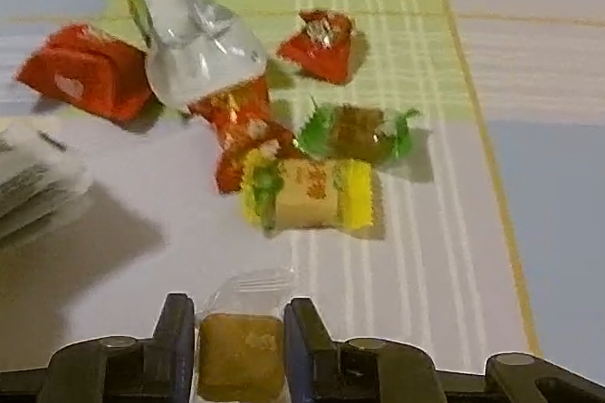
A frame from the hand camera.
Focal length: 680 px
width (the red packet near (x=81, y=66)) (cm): 3.5
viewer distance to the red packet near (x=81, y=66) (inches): 11.0
